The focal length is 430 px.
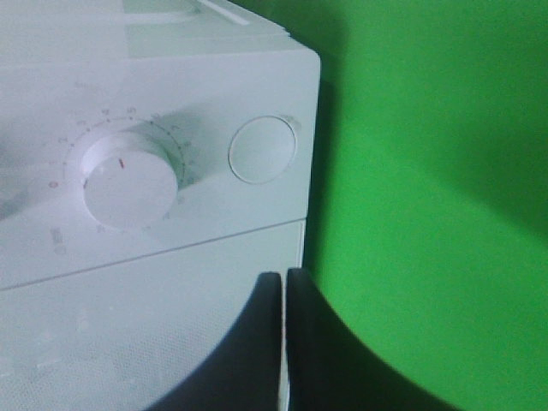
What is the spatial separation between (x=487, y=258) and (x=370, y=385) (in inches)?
3.97

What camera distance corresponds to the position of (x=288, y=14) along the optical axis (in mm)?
255

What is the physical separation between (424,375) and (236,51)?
0.163 meters

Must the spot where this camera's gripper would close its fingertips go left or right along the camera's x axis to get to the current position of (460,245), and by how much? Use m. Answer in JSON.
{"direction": "right", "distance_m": 0.068}

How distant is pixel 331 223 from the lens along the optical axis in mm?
244

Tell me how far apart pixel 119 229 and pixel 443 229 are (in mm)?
138

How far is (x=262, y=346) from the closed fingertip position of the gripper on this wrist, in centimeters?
4.0

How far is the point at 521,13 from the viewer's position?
0.405ft

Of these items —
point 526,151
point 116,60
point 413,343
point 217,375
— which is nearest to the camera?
point 217,375

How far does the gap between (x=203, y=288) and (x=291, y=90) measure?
115 millimetres

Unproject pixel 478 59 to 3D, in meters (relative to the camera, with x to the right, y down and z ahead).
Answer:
(0.065, -0.042, 0.139)

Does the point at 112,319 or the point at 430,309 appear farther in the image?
the point at 112,319

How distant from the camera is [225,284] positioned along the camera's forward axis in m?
0.238

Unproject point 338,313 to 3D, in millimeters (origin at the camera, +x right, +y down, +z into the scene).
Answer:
(38, 74, 256)

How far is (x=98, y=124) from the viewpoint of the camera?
0.555 feet

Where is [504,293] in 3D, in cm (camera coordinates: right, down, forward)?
(7.6, 3.4, 14.4)

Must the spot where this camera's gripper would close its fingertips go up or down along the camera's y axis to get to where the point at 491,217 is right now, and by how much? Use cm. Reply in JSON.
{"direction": "up", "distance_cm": 2.2}

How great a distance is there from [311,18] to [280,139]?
0.245 ft

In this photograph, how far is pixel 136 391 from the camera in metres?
0.255

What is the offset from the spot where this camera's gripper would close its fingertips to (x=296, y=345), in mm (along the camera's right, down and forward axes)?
(4, 2, -28)

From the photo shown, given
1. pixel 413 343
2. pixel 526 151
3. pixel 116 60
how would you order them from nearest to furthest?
pixel 526 151, pixel 116 60, pixel 413 343

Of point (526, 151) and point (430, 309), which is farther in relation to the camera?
point (430, 309)

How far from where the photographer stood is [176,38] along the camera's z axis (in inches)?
7.80

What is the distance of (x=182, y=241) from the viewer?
0.212 metres

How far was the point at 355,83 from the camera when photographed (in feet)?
0.667

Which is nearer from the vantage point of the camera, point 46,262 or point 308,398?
point 308,398

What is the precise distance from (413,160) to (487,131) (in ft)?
0.122
